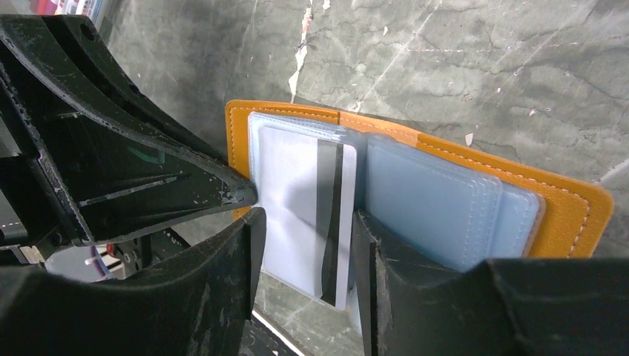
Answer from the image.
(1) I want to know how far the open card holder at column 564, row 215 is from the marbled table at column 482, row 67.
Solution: 6 cm
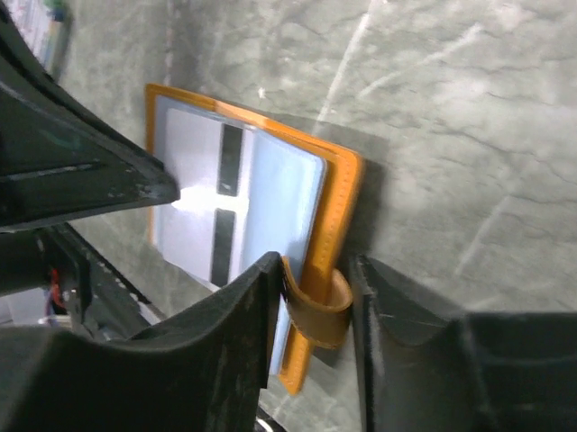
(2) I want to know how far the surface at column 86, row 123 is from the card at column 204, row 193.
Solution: 6 cm
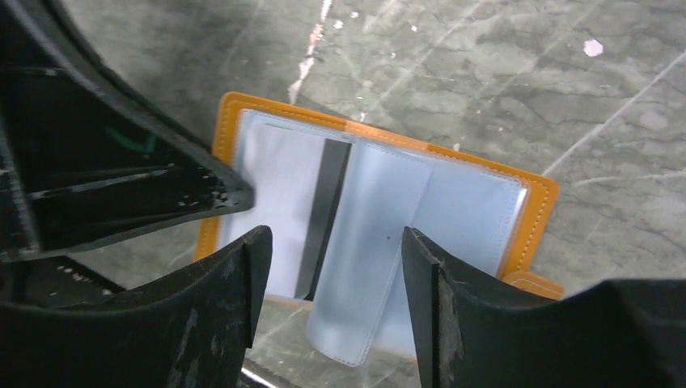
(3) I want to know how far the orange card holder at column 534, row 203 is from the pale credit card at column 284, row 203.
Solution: 12 cm
